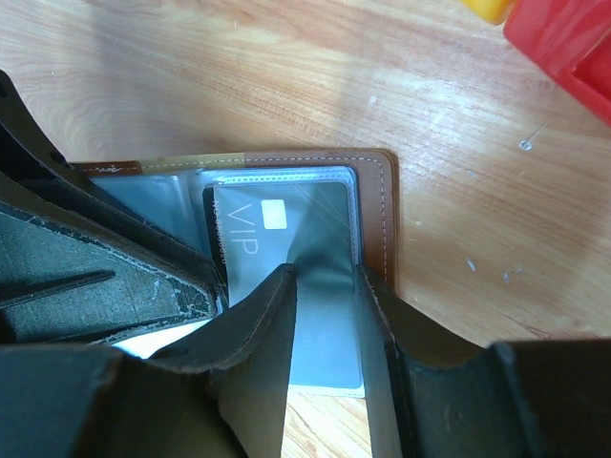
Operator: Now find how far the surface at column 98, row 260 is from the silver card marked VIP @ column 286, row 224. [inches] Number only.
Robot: 2.5
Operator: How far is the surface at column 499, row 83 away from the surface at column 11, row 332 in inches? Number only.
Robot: 6.7
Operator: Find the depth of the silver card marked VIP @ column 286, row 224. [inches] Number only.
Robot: 5.9
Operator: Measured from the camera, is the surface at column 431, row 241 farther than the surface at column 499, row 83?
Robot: yep
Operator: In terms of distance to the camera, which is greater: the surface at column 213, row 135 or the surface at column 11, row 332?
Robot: surface at column 213, row 135
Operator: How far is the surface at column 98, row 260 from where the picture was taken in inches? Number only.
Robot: 5.4
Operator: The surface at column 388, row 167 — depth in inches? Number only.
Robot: 5.2
